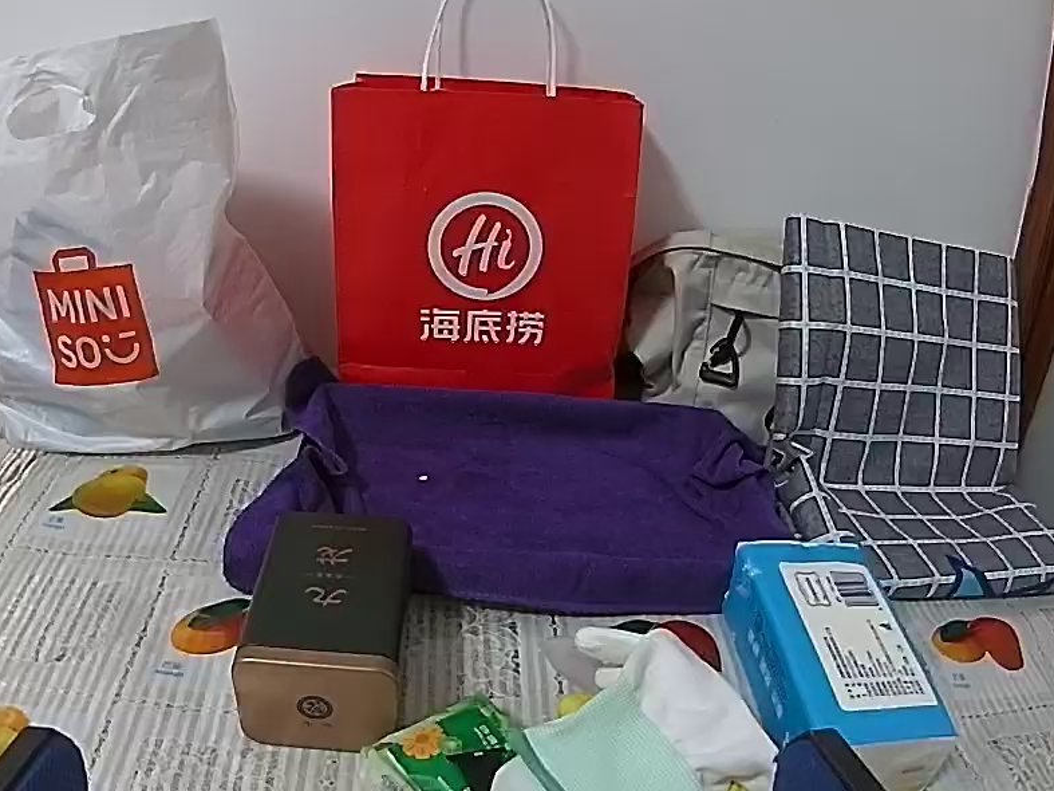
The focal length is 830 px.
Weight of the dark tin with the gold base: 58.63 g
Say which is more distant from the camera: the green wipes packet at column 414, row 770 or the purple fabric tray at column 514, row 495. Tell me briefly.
The purple fabric tray is farther.
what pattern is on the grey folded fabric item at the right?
It has a grid of white lines forming checks.
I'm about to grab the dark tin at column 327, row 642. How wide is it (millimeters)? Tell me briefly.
About 77 mm, judging by the image.
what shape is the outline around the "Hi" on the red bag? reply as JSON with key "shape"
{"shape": "circle"}
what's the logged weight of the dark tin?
58.63 g
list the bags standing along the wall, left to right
white plastic bag, red paper bag, beige bag
